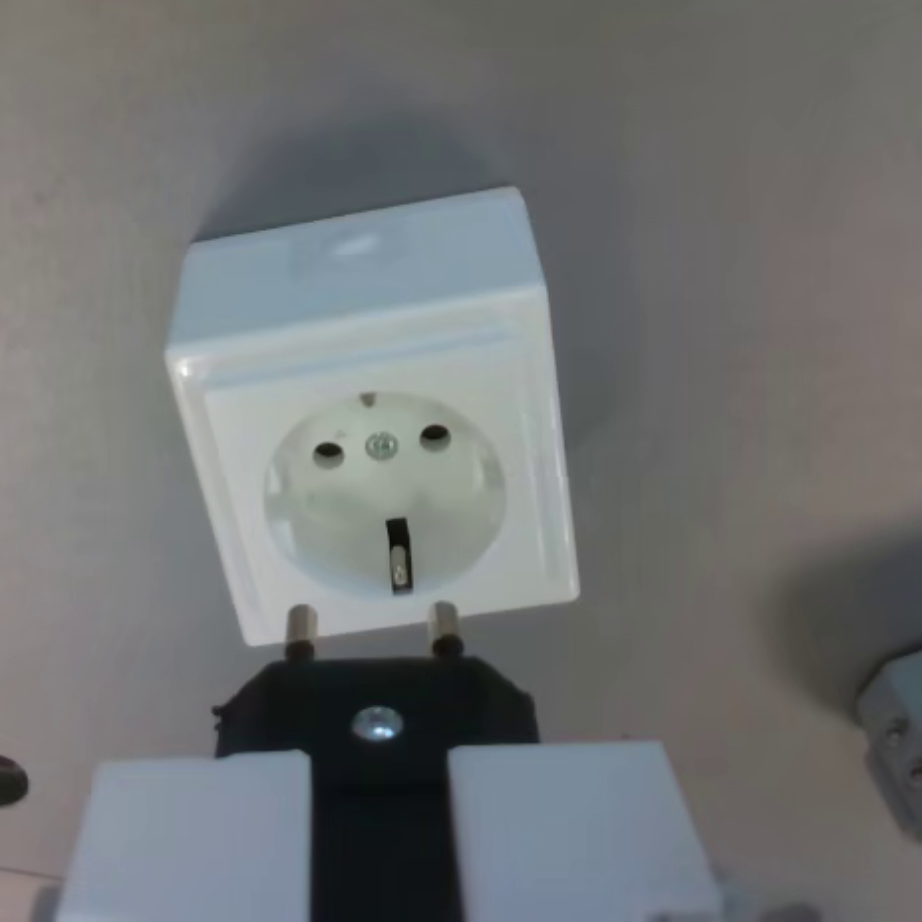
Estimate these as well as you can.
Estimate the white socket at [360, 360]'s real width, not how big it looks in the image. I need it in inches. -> 2.3 in
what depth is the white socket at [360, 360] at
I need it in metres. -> 0.184 m
